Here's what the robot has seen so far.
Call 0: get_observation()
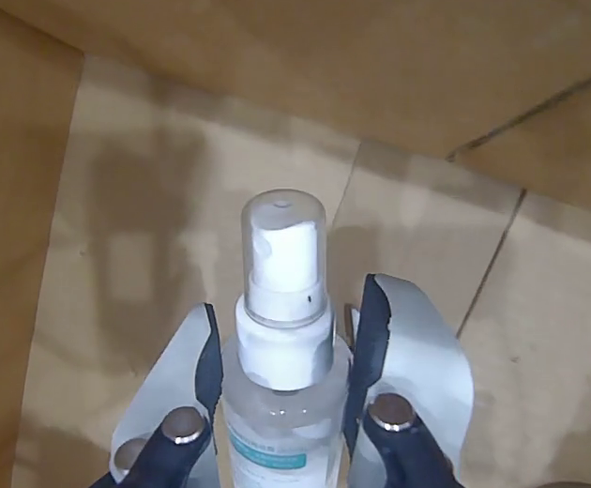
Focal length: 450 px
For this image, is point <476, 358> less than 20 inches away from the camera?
Yes.

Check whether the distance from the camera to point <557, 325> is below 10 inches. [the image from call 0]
Yes.

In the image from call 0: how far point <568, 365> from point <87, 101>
Estimated: 8.6 inches.

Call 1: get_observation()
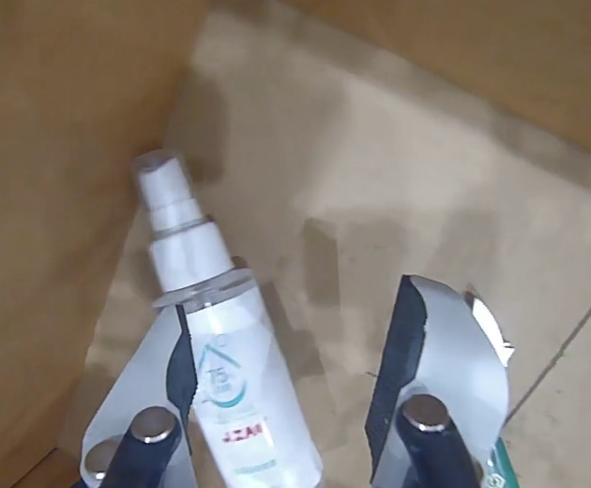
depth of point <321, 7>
About 6.1 inches.

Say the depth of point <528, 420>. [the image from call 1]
6.8 inches, roughly.

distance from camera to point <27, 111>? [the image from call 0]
That's 6.6 inches.

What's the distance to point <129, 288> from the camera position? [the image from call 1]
Estimated at 7.5 inches.

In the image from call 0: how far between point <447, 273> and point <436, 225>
About 0.7 inches, straight-line.

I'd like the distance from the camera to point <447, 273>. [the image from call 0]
The camera is 6.8 inches from point <447, 273>.

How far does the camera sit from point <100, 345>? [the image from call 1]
It's 7.8 inches away.

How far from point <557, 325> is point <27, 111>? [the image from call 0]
8.5 inches or so.

